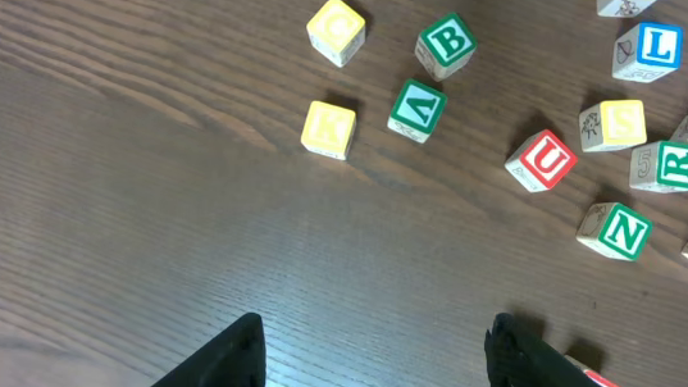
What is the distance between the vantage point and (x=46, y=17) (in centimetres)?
32.6

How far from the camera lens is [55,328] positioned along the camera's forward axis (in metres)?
0.309

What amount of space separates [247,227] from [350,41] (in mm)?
149

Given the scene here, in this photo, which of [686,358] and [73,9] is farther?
[73,9]

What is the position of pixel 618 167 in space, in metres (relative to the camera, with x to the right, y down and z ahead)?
(0.204, -0.019, 0.293)

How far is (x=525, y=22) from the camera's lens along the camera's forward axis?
305mm

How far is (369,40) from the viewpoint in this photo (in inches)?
12.22

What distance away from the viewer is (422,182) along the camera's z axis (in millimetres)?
301

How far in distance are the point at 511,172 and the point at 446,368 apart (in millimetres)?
149

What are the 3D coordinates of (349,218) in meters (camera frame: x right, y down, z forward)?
(0.004, 0.018, 0.303)

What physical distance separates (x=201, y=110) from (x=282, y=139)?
0.064 metres

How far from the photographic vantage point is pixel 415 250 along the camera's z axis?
0.298m

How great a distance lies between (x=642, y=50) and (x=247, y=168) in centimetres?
28.8

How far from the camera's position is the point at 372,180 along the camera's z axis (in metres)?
0.303

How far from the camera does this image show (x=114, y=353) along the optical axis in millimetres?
306

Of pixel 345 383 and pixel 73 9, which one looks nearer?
pixel 345 383

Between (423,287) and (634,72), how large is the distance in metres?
0.217

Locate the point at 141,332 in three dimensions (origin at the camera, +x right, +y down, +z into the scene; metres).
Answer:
(-0.143, 0.099, 0.306)

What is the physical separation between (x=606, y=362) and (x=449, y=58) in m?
0.243

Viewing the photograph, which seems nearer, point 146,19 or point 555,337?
point 555,337

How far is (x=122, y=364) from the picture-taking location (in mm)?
305
